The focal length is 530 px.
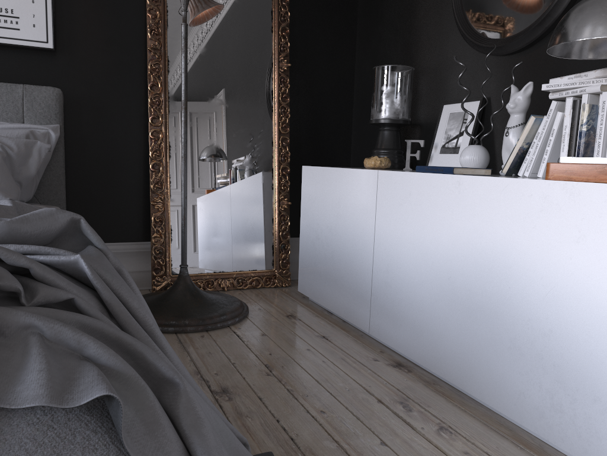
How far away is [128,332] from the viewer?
1.21 metres

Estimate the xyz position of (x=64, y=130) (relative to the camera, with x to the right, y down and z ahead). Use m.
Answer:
(-1.50, -0.68, 3.31)

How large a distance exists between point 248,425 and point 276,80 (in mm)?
2581

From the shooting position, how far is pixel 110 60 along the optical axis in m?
3.36

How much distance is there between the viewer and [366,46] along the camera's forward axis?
3.91 meters

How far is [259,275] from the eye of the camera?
3.75 meters

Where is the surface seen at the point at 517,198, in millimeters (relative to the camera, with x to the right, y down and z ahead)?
(733, -138, 1797)

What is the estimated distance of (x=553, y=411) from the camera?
1.69 meters

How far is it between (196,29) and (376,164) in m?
1.54

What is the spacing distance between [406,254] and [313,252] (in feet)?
3.26

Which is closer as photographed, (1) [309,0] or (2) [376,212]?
(2) [376,212]

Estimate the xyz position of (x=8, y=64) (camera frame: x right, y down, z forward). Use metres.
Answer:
(-1.76, -1.04, 3.14)

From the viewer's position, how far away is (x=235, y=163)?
365 cm

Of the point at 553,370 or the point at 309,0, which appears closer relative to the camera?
the point at 553,370

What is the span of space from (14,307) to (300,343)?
1.77m

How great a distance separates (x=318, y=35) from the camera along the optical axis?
391 centimetres

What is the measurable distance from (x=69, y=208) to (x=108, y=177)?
31 cm

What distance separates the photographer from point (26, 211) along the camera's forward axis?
2.22m

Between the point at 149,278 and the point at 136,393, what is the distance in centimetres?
268

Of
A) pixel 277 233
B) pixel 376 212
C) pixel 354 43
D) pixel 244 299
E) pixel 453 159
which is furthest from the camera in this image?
pixel 354 43

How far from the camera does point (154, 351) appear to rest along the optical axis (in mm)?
1134

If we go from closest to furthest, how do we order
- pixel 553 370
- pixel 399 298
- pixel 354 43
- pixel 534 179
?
pixel 553 370 < pixel 534 179 < pixel 399 298 < pixel 354 43

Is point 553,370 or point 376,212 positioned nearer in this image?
point 553,370
